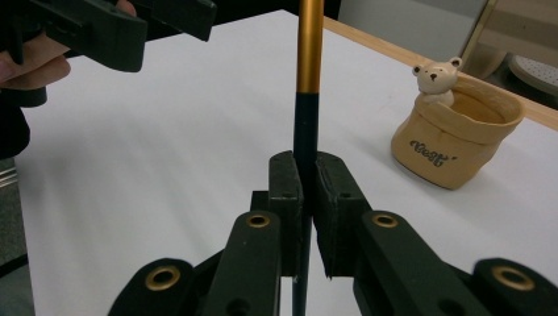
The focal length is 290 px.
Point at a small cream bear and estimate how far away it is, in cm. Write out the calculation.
Location: (436, 74)
Edge pixels: (437, 62), (437, 102)
Size in the image = 102 - 62 = 40 px
True size ≈ 3.0 cm
Depth = focal length × true size / size in the image = 290 × 3.0 / 40 = 21.8 cm
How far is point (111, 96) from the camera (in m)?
0.36
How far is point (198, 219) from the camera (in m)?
0.24
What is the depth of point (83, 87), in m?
0.38
